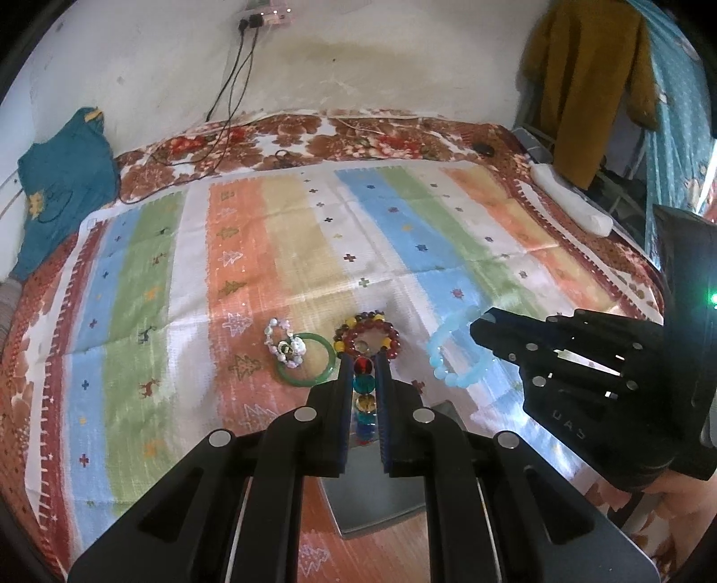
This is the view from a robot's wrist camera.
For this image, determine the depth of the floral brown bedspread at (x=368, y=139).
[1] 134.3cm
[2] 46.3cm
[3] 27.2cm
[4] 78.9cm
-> 4
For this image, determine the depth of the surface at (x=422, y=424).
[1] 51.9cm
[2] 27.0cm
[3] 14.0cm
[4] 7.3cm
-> 4
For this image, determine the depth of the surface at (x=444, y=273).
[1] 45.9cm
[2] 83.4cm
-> 1
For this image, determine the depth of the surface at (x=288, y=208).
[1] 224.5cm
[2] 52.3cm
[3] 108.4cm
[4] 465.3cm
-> 2
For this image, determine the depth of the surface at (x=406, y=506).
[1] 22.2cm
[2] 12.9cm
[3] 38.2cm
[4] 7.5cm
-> 1
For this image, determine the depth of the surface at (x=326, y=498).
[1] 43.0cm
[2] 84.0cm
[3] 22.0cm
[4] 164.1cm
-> 3
